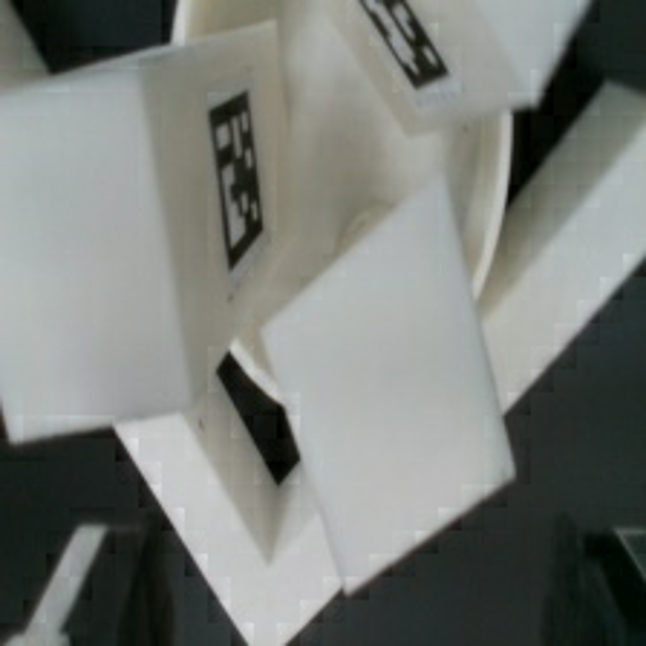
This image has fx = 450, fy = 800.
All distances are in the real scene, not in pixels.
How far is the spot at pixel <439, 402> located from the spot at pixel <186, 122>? 2.2 inches
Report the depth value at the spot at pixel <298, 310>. 3.1 inches
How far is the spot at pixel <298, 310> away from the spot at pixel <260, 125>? 2.0 inches
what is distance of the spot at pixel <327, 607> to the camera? 8.2 inches
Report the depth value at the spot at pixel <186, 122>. 3.4 inches
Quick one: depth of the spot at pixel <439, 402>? 3.3 inches
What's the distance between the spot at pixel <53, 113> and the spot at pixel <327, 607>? 6.7 inches
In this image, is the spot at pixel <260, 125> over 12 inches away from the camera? no
